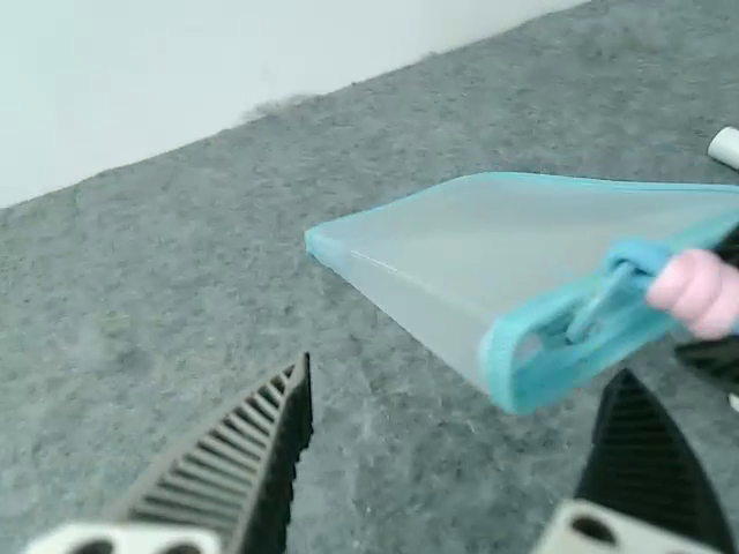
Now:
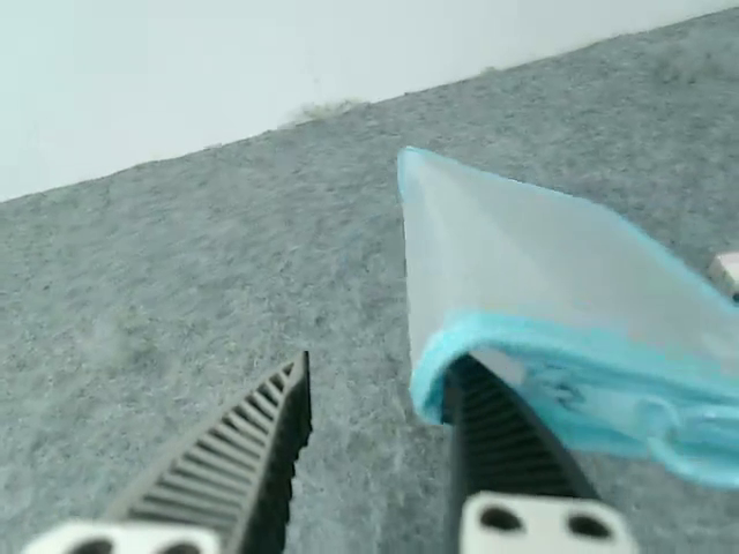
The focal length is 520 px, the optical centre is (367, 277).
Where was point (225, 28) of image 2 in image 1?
[172, 35]
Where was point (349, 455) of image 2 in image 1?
[323, 428]
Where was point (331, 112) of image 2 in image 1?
[283, 107]
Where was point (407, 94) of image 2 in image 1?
[354, 83]
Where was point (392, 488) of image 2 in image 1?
[362, 452]
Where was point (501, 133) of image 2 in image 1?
[444, 118]
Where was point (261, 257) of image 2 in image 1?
[229, 255]
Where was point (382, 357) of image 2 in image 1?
[346, 337]
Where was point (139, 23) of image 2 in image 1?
[87, 37]
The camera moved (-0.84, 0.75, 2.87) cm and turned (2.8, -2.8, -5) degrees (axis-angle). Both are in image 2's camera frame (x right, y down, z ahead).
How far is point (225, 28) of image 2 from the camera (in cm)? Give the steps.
In image 1: (172, 35)
Lens distortion: small
Without the rotation = (172, 35) rotated by (-2.8, 2.8, 5) degrees = (224, 54)
Parallax in y = 54 − 28 = 26 px
Pixels from centre = 54 − 277 = -223 px
Depth = (focal length × move down − pixels from centre × move ahead) / parallax = (520 × 0.75 − (-223) × 2.87) / 26 = (390 − (-640.01)) / 26 = 1030.01 / 26 = 39.6 cm
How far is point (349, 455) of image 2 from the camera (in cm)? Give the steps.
In image 1: (323, 428)
Lens distortion: small
Without the rotation = (323, 428) rotated by (-2.8, 2.8, 5) degrees = (334, 452)
Parallax in x = 334 − 349 = -15 px
Pixels from centre = 334 − 367 = -33 px
Depth = (focal length × move right − pixels from centre × move ahead) / parallax = (520 × (-0.84) − (-33) × 2.87) / (-15) = (-436.8 − (-94.71)) / (-15) = -342.09 / (-15) = 22.8 cm
